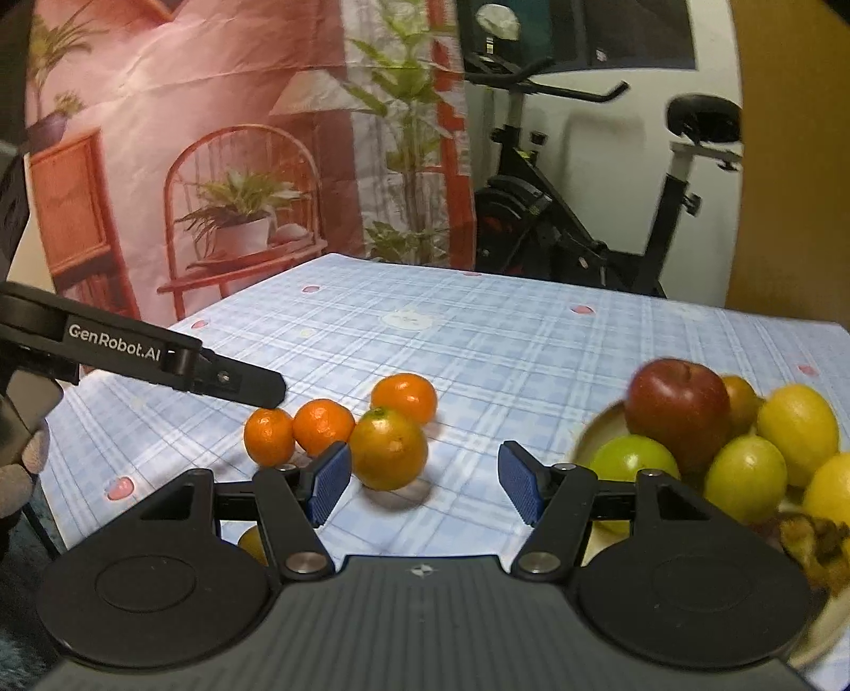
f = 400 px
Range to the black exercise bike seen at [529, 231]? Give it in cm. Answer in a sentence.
The black exercise bike seen at [529, 231] lies at roughly 118.2 cm from the camera.
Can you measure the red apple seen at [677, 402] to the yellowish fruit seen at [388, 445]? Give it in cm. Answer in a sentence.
Measured point to point, the red apple seen at [677, 402] and the yellowish fruit seen at [388, 445] are 14.6 cm apart.
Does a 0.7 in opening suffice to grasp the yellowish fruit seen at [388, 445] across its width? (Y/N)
N.
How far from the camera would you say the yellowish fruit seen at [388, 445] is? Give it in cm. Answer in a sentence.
The distance between the lens and the yellowish fruit seen at [388, 445] is 19.2 cm.
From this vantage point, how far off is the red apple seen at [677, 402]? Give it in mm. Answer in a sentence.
In camera coordinates, the red apple seen at [677, 402] has a depth of 164 mm.
